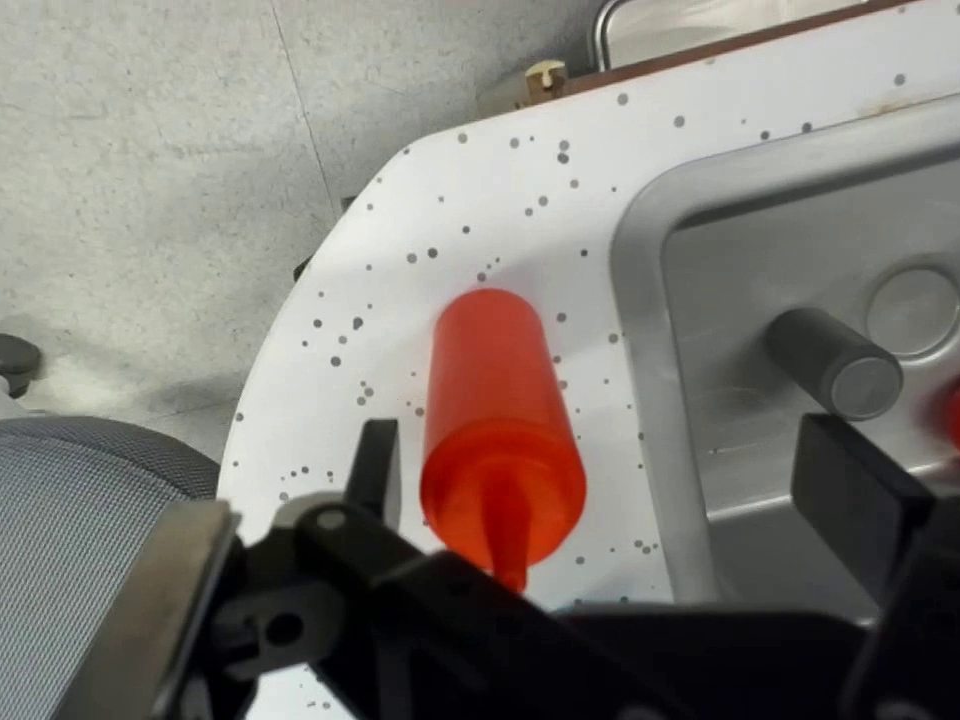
Input: Would you mind estimating how wide the grey cylinder near (x=830, y=358) is (centimeters)?
Output: 2.8
Input: In this picture, how far from the camera is the grey cylinder near (x=830, y=358) (centimeters)?
Output: 25.1
